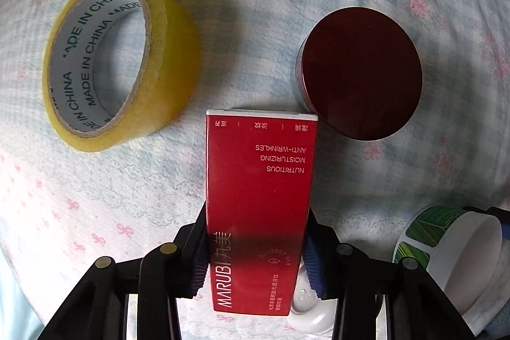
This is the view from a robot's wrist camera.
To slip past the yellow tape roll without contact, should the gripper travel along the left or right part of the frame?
right
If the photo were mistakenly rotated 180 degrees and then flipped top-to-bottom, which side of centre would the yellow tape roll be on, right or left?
right
